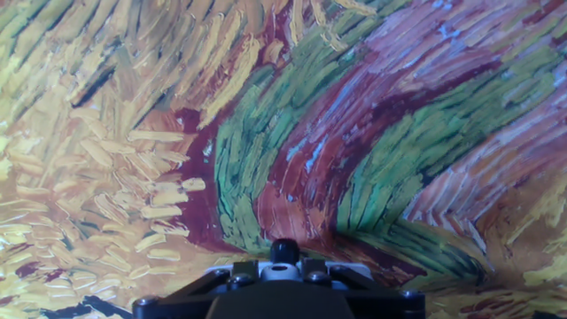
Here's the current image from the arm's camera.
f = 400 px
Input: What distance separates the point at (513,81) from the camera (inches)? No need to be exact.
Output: The point at (513,81) sits about 16 in away.
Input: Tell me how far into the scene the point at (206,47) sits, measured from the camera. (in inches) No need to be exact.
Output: About 16 in.
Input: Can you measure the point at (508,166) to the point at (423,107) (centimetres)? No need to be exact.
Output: 10 cm or so.
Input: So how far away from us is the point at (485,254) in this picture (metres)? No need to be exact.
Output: It's about 0.40 m away.
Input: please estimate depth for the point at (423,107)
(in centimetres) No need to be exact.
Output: 41 cm or so.
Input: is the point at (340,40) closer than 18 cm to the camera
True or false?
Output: False.
